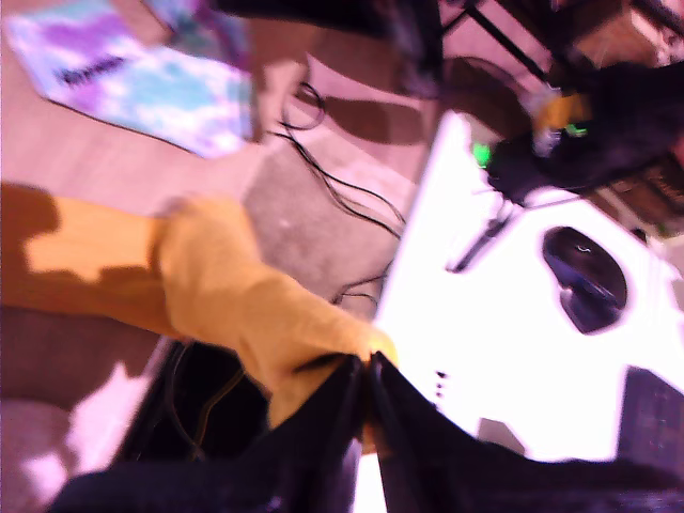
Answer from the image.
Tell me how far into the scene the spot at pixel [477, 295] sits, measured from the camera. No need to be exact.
461 mm
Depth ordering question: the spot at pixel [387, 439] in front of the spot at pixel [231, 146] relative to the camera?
yes
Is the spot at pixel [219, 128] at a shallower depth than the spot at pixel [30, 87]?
no
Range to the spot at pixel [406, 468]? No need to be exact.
82 mm
